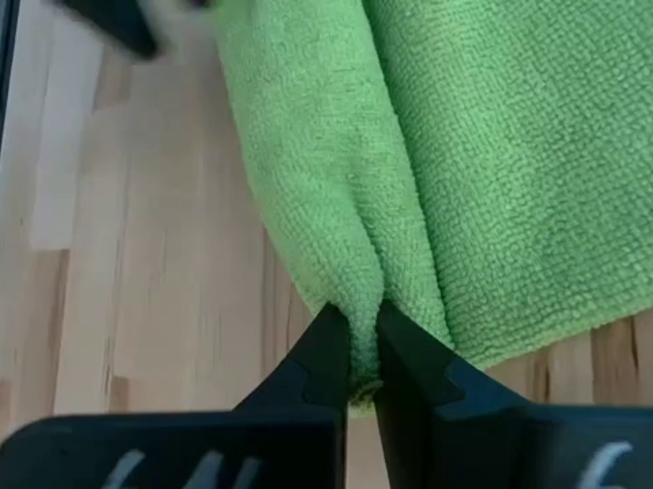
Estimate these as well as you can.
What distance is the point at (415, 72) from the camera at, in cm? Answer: Maybe 12.5 cm.
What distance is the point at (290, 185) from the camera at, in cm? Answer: Maybe 11.6 cm.
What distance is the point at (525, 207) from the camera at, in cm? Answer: Maybe 10.8 cm.
